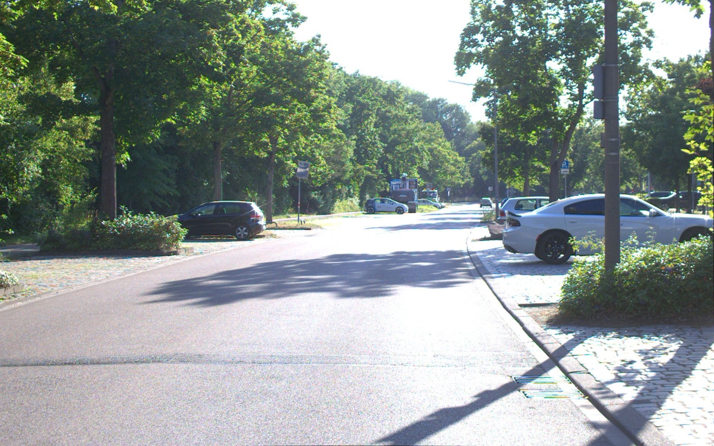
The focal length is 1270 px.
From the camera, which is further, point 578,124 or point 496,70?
point 578,124

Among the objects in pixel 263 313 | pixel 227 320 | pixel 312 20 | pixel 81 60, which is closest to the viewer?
pixel 227 320

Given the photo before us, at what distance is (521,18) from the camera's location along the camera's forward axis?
42573 mm

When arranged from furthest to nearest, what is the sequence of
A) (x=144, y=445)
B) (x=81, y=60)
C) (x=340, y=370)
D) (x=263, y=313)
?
(x=81, y=60)
(x=263, y=313)
(x=340, y=370)
(x=144, y=445)

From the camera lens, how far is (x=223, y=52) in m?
34.2

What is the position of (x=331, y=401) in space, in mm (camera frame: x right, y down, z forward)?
(-176, 1414, 9893)

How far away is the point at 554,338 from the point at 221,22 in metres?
22.7

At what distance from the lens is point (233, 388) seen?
34.8ft

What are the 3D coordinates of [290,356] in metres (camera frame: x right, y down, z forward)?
(-0.63, 1.37, 12.66)

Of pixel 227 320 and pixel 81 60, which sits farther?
pixel 81 60

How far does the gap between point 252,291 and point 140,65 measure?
15807 millimetres

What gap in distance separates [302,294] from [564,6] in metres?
29.1

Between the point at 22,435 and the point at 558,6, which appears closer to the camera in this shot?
the point at 22,435

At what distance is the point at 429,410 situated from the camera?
966 centimetres

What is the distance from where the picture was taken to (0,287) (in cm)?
2037

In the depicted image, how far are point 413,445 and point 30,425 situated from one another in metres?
2.73

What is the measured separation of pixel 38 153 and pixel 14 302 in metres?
27.0

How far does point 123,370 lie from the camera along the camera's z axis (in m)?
11.8

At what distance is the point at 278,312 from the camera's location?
17479 mm

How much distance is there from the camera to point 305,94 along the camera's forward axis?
5181 cm

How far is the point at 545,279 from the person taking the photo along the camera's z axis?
2361cm

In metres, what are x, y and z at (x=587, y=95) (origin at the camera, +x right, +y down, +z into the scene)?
(8.08, -4.23, 44.21)

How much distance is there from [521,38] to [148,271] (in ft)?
59.8
